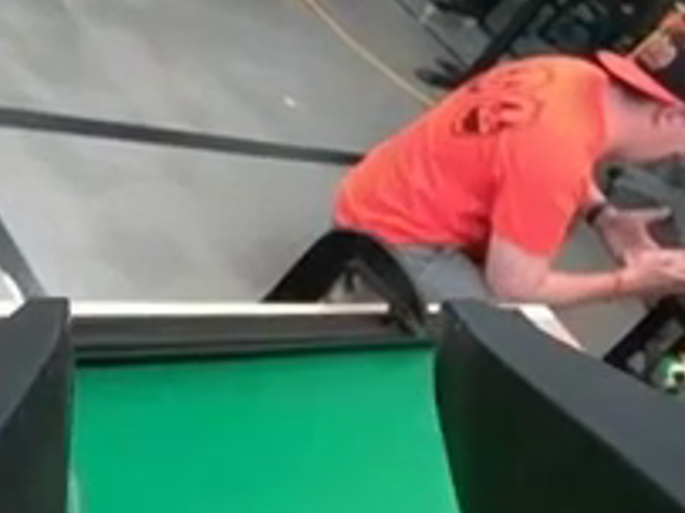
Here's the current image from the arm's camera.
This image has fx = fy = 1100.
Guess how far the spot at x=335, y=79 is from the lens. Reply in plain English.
The camera sees the spot at x=335, y=79 at a depth of 4000 millimeters.
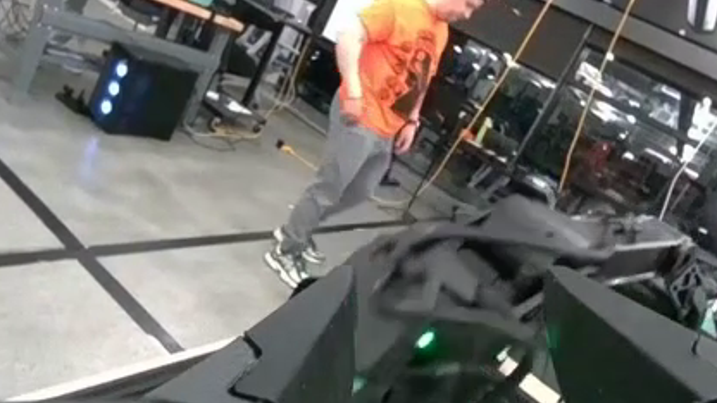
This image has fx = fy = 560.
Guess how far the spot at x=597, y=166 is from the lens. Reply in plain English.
The camera sees the spot at x=597, y=166 at a depth of 4533 millimeters.
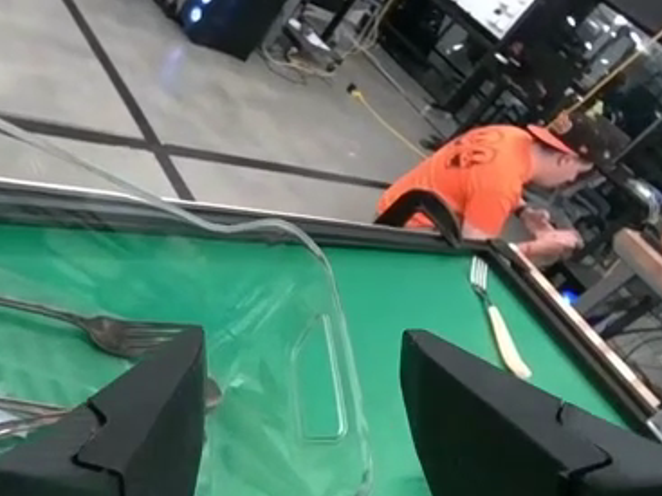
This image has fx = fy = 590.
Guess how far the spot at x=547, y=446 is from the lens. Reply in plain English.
The camera sees the spot at x=547, y=446 at a depth of 67 millimeters.
